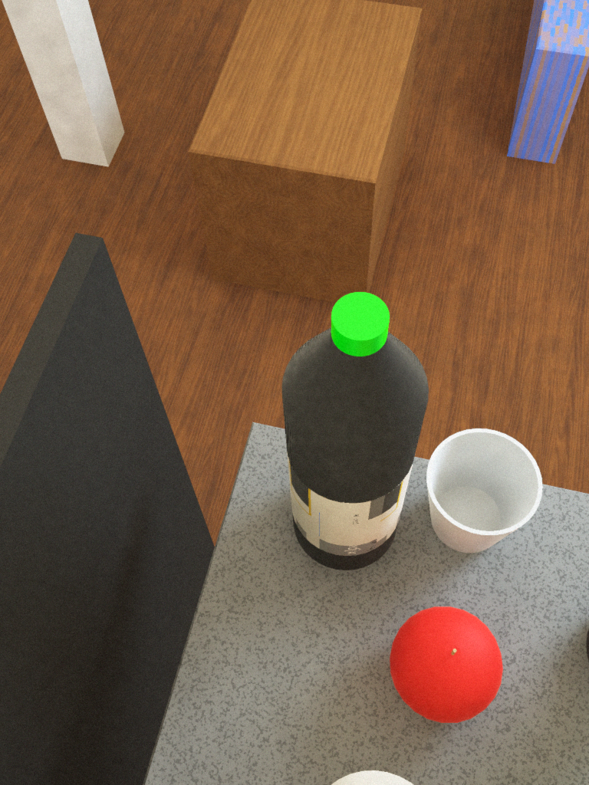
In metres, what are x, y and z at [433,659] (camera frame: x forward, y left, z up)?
(0.579, -0.096, -0.185)

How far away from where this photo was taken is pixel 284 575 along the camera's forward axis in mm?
685

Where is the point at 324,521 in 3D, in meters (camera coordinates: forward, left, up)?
(0.592, -0.021, -0.092)

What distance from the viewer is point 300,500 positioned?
23.37 inches

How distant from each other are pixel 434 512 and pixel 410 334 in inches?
44.85

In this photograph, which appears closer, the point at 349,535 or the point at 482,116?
the point at 349,535

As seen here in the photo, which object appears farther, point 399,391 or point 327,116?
point 327,116

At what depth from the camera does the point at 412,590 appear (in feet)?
2.22

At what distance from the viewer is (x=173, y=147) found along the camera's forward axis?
202.4cm

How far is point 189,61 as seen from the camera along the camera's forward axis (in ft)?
7.10

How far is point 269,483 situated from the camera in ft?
2.37

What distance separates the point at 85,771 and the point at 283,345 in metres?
1.08

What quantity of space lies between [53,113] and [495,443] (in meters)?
1.56

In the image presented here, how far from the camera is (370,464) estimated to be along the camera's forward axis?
0.49m

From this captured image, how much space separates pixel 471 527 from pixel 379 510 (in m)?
0.15

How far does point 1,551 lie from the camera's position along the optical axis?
1.704ft

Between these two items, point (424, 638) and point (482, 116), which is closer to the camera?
point (424, 638)

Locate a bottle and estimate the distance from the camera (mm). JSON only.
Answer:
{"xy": [351, 433], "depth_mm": 472}
